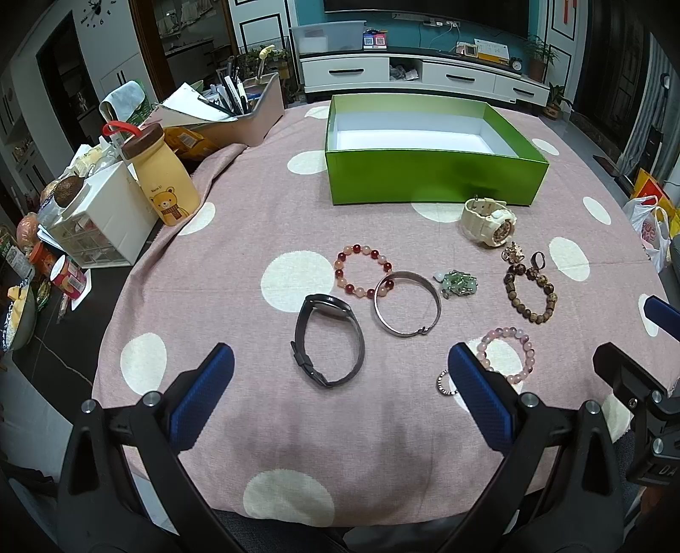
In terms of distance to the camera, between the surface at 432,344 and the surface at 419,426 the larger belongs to the surface at 432,344.
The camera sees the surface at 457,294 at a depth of 8.8 inches.
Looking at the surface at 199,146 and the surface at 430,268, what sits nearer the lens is the surface at 430,268.
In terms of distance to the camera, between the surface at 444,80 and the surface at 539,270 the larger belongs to the surface at 444,80.
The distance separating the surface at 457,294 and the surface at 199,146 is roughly 17.6 inches.
